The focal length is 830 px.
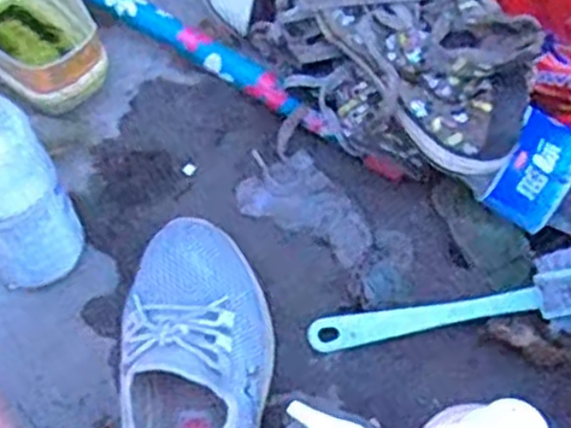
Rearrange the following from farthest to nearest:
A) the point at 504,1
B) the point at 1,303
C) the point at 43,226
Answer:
the point at 504,1 → the point at 1,303 → the point at 43,226

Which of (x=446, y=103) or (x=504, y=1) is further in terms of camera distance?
(x=504, y=1)

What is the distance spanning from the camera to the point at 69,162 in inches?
24.66

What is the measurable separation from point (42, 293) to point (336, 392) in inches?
8.50

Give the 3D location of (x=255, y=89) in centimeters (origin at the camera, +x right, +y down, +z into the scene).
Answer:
(-2.2, -9.3, 63.0)

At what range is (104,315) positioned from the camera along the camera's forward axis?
57.4cm

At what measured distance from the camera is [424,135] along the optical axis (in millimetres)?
518

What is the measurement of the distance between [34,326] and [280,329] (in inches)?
6.63

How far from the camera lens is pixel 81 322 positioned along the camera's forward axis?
0.57m

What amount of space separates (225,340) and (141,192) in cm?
16.6

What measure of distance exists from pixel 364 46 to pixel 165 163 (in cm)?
18.3

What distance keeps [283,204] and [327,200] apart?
32 millimetres

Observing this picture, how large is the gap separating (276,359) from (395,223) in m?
0.14

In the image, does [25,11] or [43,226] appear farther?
[25,11]

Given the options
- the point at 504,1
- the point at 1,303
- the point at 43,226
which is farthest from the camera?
the point at 504,1

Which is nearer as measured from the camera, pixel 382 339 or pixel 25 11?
pixel 382 339

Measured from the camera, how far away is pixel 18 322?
56.8 cm

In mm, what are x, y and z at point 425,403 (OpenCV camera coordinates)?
(96, 129, 554)

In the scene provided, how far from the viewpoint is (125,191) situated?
24.34 inches

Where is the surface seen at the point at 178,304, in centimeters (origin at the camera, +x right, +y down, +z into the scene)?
(-6.6, 5.6, 51.3)

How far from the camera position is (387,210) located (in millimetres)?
607

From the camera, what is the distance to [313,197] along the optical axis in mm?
614

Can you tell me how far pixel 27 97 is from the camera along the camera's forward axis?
0.62 metres
